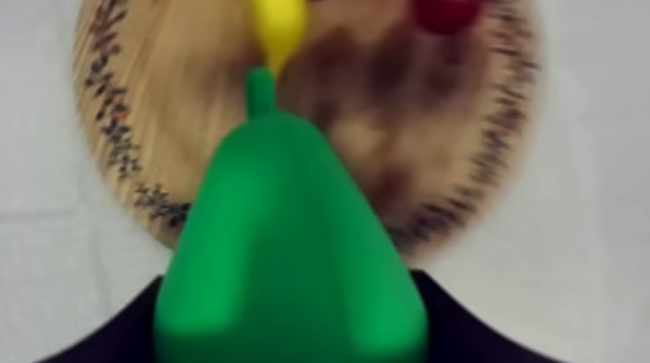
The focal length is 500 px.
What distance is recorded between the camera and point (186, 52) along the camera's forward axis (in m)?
0.288

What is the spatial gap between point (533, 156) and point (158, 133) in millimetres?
243

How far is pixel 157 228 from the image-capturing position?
0.930 feet

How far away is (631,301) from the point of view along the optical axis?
0.329 metres

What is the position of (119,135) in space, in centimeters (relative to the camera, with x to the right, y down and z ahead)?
(-12.4, -2.8, 28.1)

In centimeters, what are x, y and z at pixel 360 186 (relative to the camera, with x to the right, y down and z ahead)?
(2.1, 0.3, 30.0)

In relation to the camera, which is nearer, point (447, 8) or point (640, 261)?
point (447, 8)

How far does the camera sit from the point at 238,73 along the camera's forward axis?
0.293 metres

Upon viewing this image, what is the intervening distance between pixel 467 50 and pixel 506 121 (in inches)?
2.05

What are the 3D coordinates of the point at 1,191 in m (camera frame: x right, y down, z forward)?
(-0.217, 0.008, 0.282)

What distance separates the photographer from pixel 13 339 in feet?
0.937

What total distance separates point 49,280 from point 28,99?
12.1cm

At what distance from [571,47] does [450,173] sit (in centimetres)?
13.4

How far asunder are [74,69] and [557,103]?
32.0cm

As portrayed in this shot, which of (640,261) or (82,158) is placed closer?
(82,158)

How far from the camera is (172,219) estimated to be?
285 mm

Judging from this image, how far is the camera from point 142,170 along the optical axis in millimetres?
283

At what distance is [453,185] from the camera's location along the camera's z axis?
0.300m

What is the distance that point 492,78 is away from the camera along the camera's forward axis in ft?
0.985

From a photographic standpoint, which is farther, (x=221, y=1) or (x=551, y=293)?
(x=551, y=293)

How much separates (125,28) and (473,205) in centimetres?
24.3
